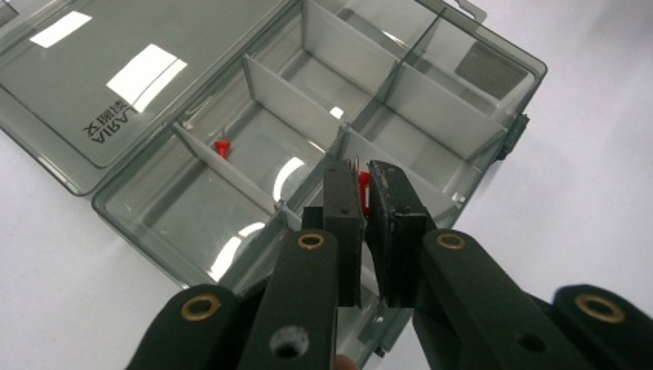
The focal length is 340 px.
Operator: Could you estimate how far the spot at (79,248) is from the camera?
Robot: Around 17.2 centimeters.
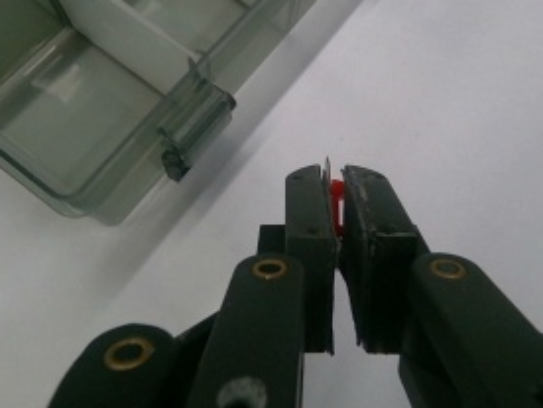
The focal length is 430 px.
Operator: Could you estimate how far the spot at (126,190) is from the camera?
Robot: Around 12.2 centimeters.
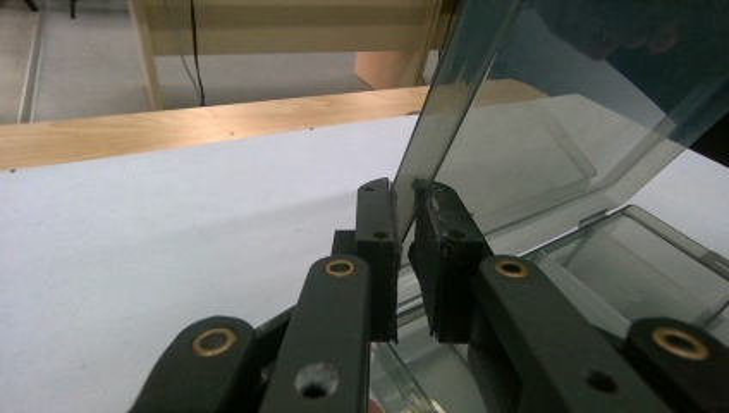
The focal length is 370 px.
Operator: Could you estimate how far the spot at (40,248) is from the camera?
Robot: Around 18.9 centimeters.
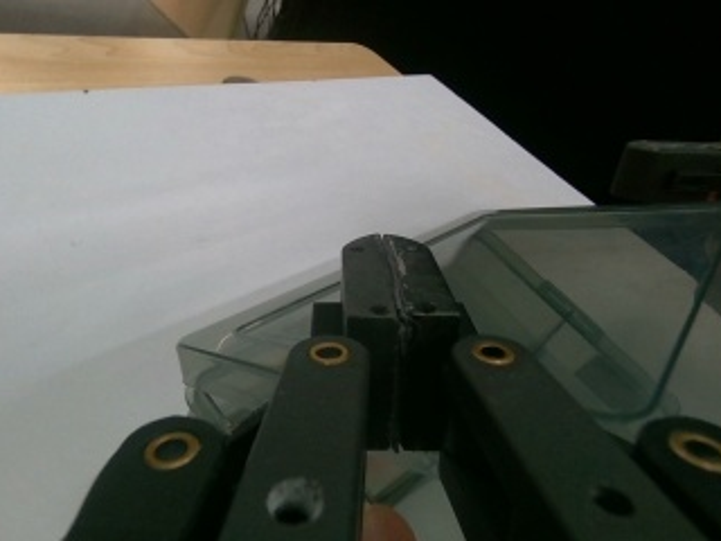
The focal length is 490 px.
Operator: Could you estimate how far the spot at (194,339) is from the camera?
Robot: Around 19.8 centimeters.
